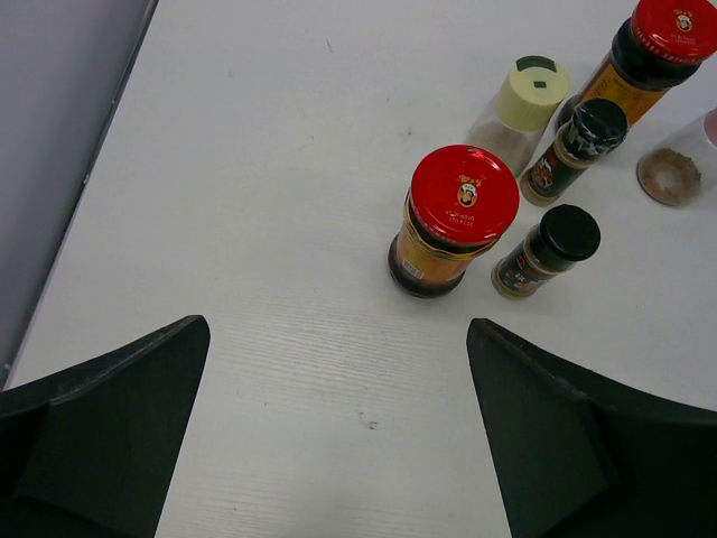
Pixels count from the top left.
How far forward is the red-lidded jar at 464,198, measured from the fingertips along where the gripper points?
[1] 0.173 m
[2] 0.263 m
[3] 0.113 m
[3] 0.113 m
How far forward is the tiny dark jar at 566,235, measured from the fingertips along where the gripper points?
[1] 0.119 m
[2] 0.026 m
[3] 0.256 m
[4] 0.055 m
[1] 0.119 m
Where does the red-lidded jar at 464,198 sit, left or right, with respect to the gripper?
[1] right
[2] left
[1] right
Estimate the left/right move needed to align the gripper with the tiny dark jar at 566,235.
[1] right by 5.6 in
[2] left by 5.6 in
[1] right by 5.6 in
